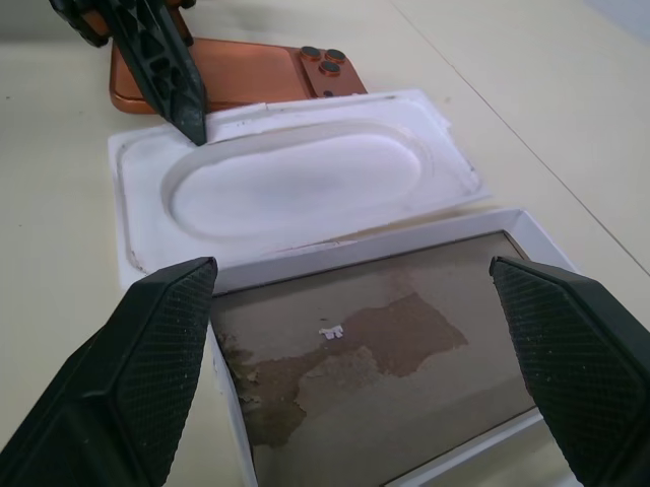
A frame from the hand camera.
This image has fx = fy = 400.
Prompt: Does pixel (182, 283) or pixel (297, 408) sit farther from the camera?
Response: pixel (297, 408)

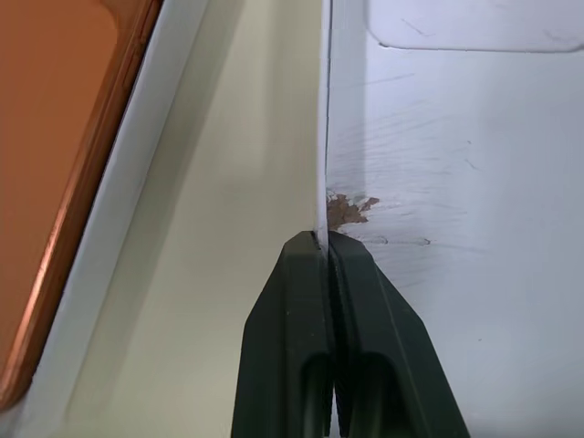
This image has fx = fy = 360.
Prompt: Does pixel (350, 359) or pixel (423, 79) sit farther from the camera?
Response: pixel (423, 79)

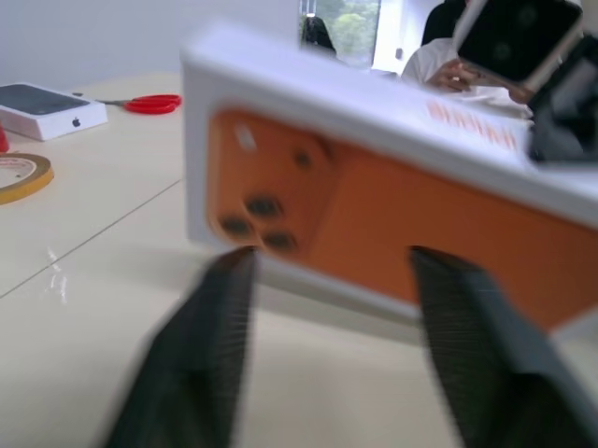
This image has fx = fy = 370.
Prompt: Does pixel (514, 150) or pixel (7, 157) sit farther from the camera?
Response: pixel (7, 157)

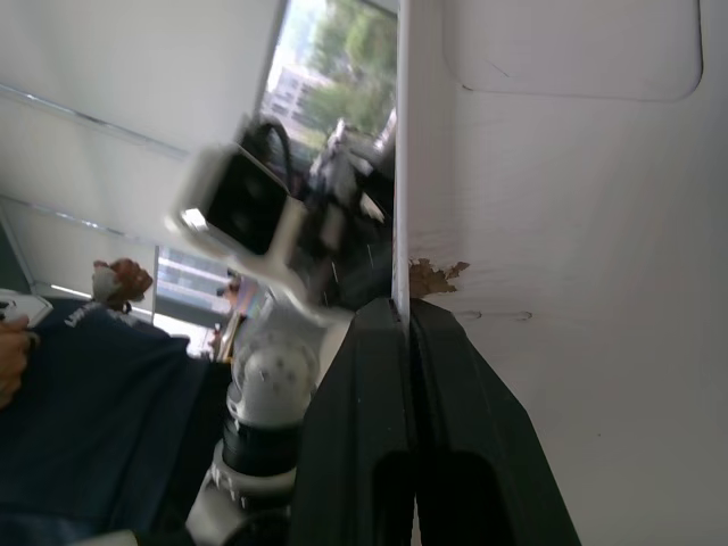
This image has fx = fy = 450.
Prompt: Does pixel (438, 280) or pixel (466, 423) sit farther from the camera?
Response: pixel (438, 280)

